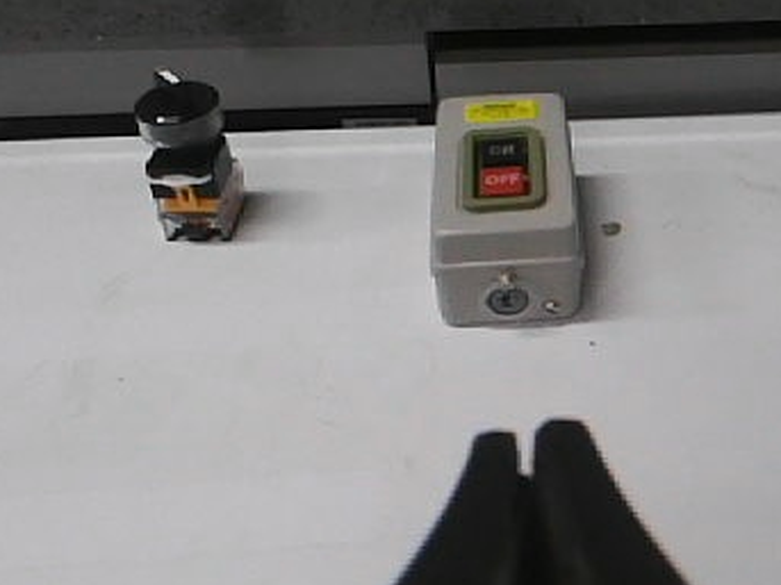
Query: Does the grey box @ (506, 256) exceed the width that fits between gripper fingers opened to 2.8 cm?
A: No
B: Yes
Result: B
Query: Hey, the place where the grey box @ (506, 256) is: how would the red button @ (497, 180) have to move to get there, in the camera's left/right, up/down and forward/back?
A: 0.4 cm right, 2.9 cm down, 1.3 cm back
B: 0.4 cm right, 2.9 cm up, 1.3 cm back
Result: A
